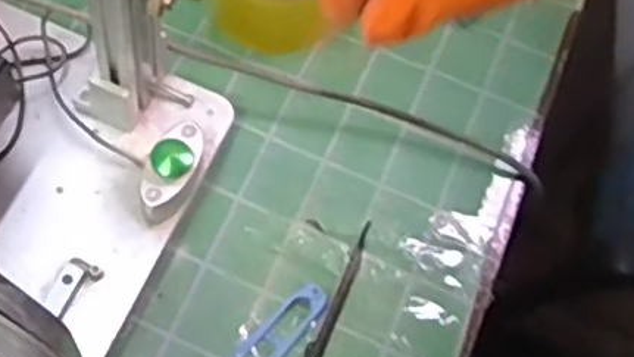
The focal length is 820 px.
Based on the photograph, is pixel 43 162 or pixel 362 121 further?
pixel 362 121

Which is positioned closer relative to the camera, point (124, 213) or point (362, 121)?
point (124, 213)

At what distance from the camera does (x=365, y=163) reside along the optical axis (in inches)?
20.83

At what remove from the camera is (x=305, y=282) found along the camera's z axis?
1.581 ft

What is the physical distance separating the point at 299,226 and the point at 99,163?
12.8cm

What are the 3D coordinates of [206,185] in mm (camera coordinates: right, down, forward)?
(-69, 5, 506)

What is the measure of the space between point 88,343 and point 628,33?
60.0 centimetres

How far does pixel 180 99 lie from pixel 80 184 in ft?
0.273

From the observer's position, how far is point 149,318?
464mm

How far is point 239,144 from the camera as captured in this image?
0.522 metres

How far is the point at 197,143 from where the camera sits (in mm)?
466

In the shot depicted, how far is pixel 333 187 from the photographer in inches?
20.40

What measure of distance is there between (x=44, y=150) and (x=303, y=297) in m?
0.179

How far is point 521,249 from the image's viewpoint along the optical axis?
2.259 ft

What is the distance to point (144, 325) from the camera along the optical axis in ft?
1.516

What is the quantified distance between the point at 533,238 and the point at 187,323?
34.0 cm

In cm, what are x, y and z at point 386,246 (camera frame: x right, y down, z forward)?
(4.2, 4.1, 50.4)

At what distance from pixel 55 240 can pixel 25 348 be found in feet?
0.644

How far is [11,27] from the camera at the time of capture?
502 mm

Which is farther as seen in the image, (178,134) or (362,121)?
(362,121)

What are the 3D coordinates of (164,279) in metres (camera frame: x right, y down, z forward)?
(-0.090, 0.060, 0.477)
